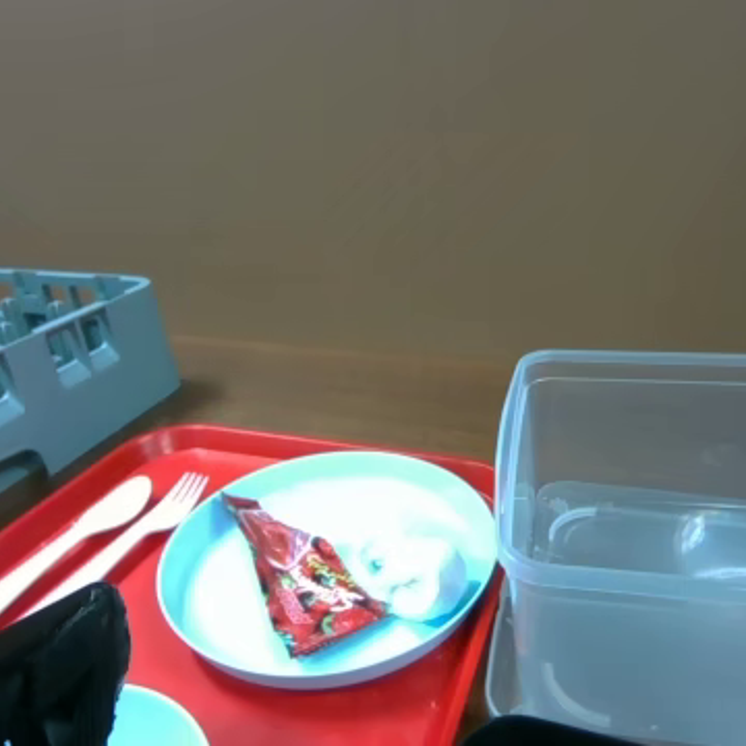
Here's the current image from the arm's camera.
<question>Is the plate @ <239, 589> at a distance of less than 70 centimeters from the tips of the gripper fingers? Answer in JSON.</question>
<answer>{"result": true}</answer>
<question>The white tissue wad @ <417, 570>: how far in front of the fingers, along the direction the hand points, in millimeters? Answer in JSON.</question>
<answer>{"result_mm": 211}</answer>
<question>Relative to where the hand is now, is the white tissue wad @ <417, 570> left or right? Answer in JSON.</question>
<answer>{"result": "left"}</answer>
